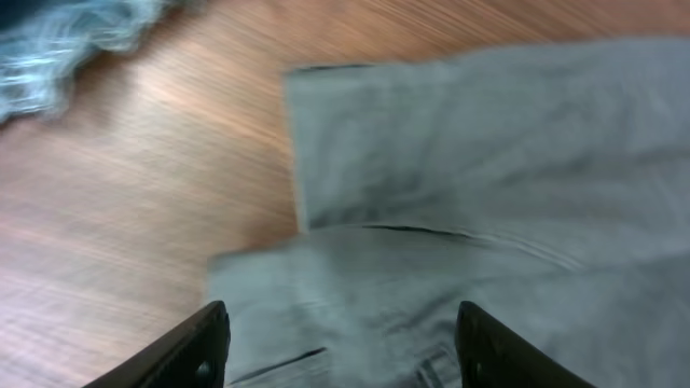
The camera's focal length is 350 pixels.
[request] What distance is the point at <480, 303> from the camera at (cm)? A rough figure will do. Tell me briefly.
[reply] From the viewpoint of this photo, the point at <480, 303> is 22 centimetres away.
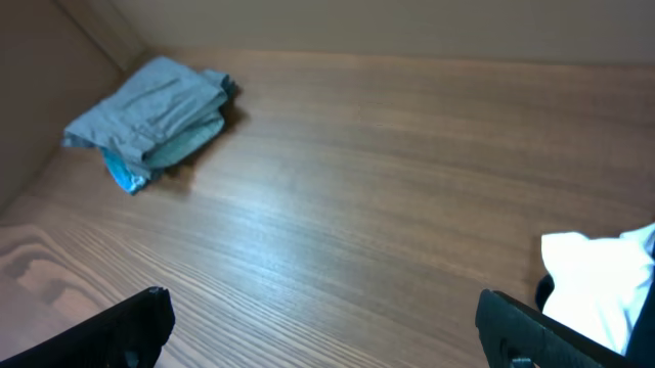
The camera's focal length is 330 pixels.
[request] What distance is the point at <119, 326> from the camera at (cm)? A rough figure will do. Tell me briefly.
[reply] From the viewpoint of this photo, the point at <119, 326> is 7 centimetres away.
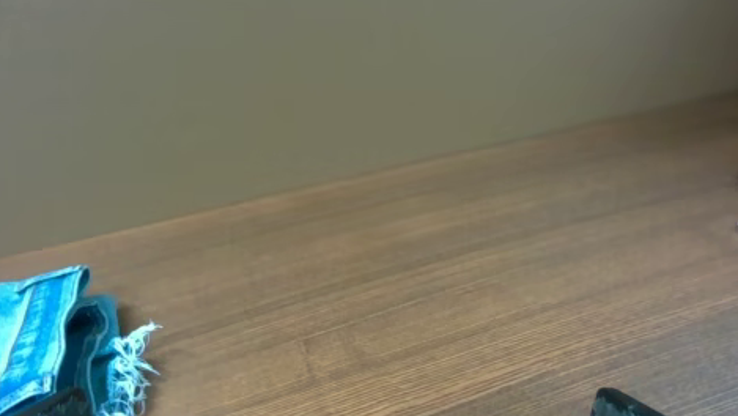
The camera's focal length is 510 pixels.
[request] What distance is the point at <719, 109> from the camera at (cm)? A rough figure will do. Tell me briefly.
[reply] From the viewpoint of this photo, the point at <719, 109> is 77 centimetres away.
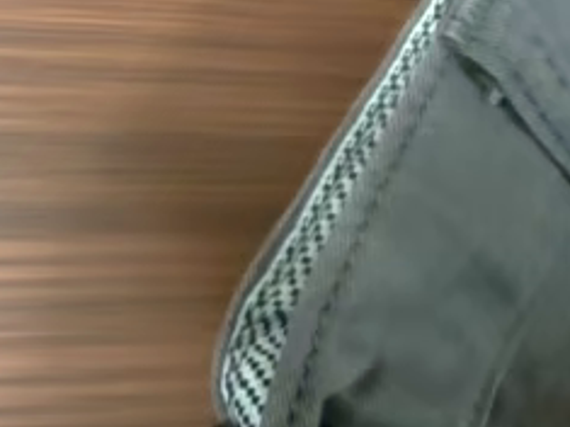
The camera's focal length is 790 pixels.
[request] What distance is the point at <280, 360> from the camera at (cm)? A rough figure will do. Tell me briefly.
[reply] From the viewpoint of this photo, the point at <280, 360> is 11 centimetres away.
